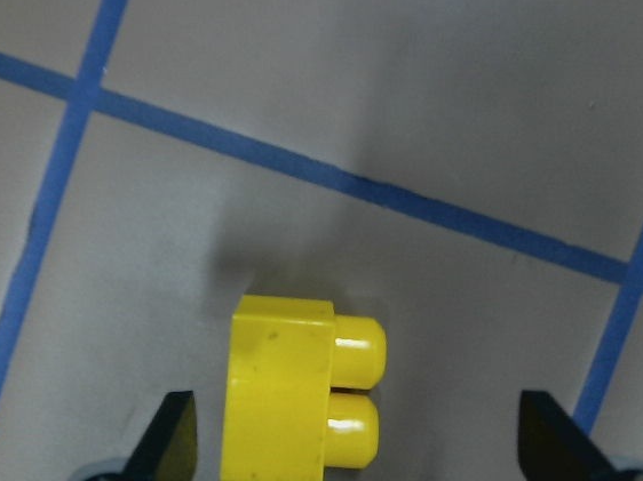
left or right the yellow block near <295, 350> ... left
